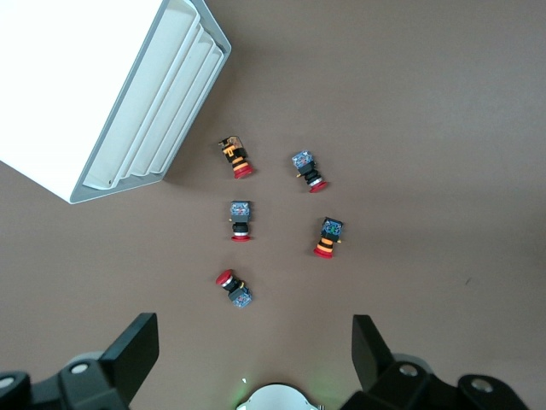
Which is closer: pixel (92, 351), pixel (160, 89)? Pixel (160, 89)
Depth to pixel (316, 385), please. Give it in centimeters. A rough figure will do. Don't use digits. Seventy-two centimetres
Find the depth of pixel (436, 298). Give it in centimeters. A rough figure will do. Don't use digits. Sixty-eight centimetres
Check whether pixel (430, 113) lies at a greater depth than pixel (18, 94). Yes
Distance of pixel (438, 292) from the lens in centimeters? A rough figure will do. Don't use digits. Sixty-seven centimetres
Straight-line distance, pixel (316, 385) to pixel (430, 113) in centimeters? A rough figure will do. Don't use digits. Sixty-one centimetres
